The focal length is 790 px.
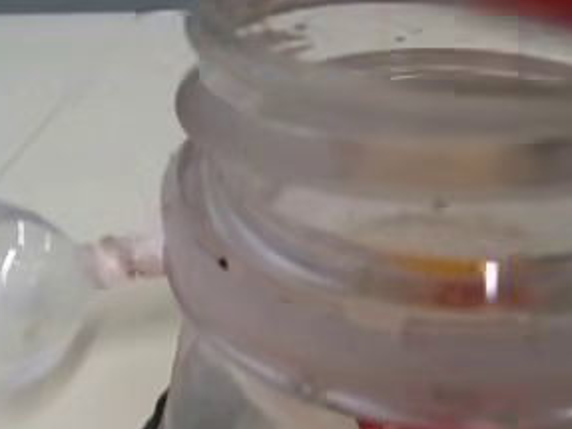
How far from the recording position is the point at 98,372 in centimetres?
26.4

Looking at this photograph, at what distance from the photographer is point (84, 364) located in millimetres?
267

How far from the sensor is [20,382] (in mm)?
253

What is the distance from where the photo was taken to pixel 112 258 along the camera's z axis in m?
0.25

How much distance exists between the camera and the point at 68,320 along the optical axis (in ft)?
0.82
